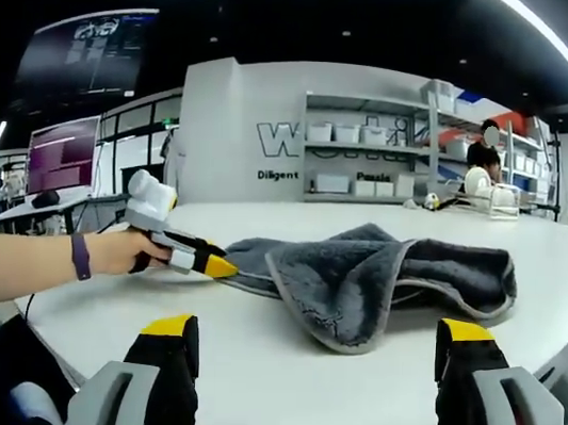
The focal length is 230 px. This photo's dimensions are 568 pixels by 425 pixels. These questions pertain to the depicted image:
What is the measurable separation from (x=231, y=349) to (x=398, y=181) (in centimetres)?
270.9

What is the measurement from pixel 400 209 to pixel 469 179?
0.450 meters

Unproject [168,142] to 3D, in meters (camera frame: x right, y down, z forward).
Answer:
(-1.471, -0.879, 2.487)

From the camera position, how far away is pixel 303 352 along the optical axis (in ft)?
0.558

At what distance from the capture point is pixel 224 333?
0.640 feet

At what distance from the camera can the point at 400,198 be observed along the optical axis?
7.924 feet

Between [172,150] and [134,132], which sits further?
[134,132]

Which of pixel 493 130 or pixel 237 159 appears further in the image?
pixel 237 159

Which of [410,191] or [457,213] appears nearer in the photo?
[457,213]

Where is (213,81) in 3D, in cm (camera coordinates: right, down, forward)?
(-100.5, -176.5, 258.9)

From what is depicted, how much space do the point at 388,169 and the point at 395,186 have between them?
0.424 m

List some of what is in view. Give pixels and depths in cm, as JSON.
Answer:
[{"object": "towel", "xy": [375, 273], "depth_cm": 19.9}]

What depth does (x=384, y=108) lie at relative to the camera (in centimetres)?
239.4

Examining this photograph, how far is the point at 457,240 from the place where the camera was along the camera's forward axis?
0.464m

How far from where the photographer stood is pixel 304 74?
8.867 ft

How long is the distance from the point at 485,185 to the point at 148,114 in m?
4.750

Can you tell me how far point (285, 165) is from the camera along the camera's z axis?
2.897m

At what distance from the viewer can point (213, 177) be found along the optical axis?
2.845m
